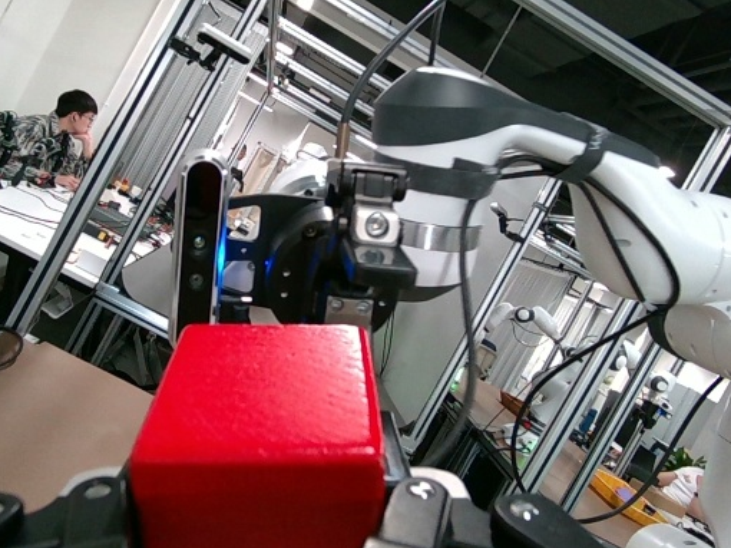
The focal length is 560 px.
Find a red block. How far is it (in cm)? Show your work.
Pixel: (257, 464)
Endpoints: (136, 446), (381, 446)
Size in pixels = 381 - 136 = 245 px
True size ≈ 4.5 cm
Distance from the camera = focal length * true size / size in pixels = 560 * 4.5 / 245 = 10.3 cm
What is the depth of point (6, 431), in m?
0.850
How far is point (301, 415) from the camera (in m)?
0.109
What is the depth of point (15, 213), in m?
2.046
